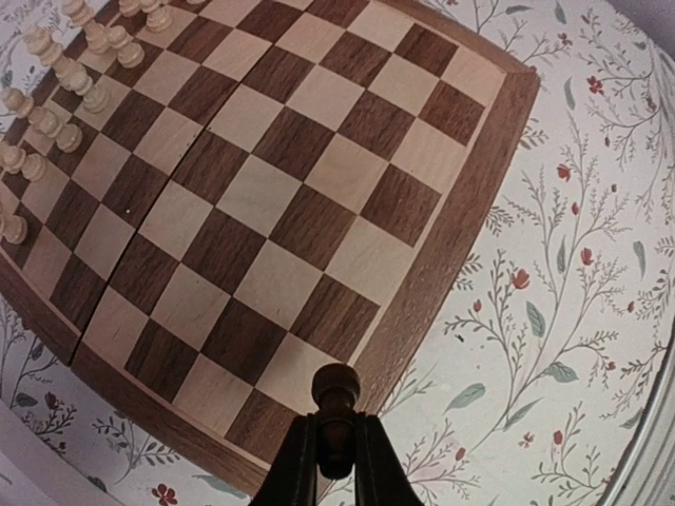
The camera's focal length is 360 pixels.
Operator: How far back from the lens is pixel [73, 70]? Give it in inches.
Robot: Around 6.2 inches
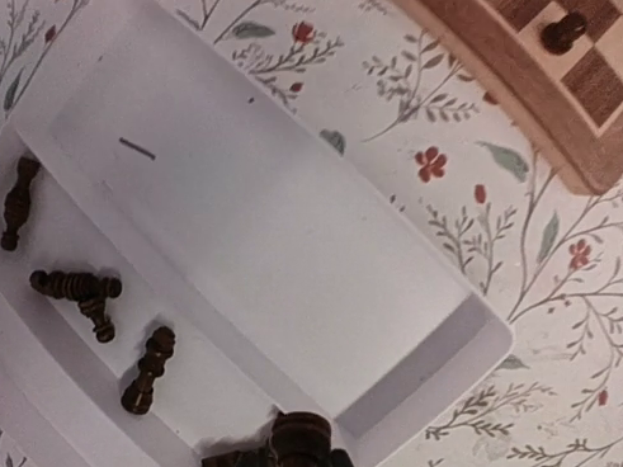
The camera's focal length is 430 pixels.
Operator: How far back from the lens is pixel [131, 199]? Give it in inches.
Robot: Around 8.7 inches
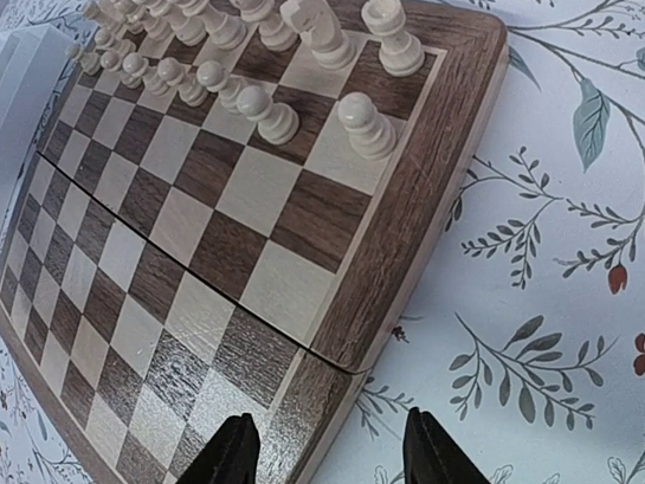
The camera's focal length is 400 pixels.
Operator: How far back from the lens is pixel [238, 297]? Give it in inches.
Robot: Around 6.0 inches
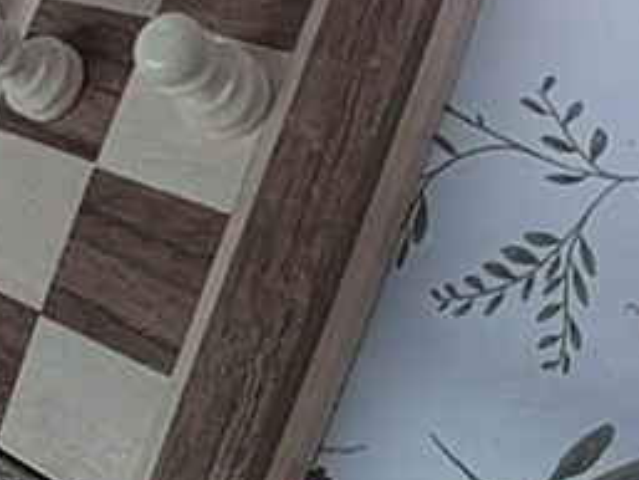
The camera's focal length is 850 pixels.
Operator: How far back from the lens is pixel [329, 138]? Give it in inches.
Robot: Around 5.5 inches
